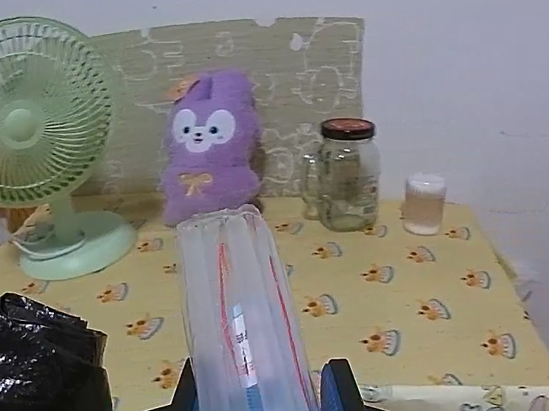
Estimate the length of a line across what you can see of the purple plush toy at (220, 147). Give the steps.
Real size ≈ 11.9 cm
Endpoints: (166, 146), (252, 148)
Apparent size = √((252 − 166)² + (148 − 146)²) = 86 px
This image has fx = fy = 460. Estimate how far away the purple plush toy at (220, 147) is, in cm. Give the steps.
Distance = focal length × real size / apparent size = 460 × 11.9 / 86 = 63.7 cm
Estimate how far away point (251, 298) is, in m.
0.117
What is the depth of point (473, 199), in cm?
68.0
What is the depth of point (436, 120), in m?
0.628
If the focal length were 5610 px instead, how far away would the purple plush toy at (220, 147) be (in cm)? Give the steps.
Distance = focal length × real size / apparent size = 5610 × 11.9 / 86 = 776.3 cm
